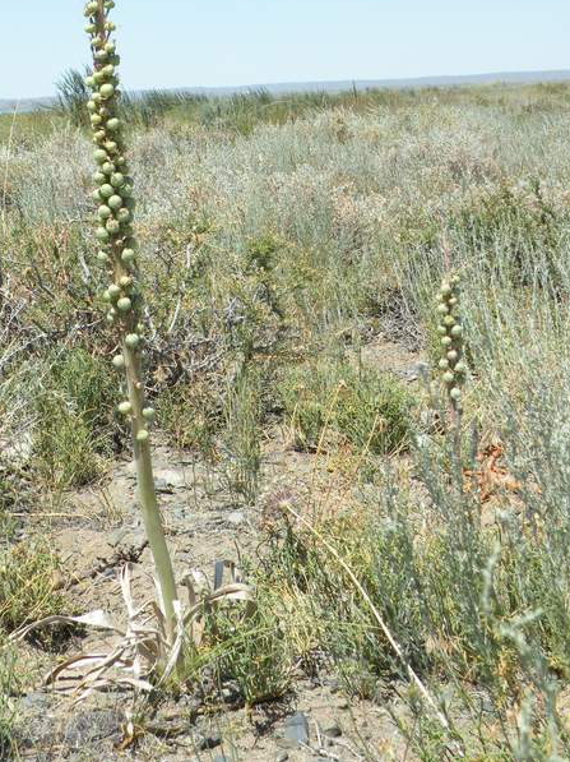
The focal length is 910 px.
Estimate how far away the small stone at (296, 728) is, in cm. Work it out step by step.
Edge pixels: (297, 712), (297, 745)
True size ≈ 8.9 cm
Size in pixels = 745 − 712 = 33 px
Depth = focal length × true size / size in pixels = 910 × 8.9 / 33 = 245.4 cm
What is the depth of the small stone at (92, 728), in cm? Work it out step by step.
Edge pixels: (63, 733), (122, 719)
True size ≈ 16.8 cm
Size in pixels = √((122 − 63)² + (733 − 719)²) = 61 px
Depth = focal length × true size / size in pixels = 910 × 16.8 / 61 = 250.6 cm
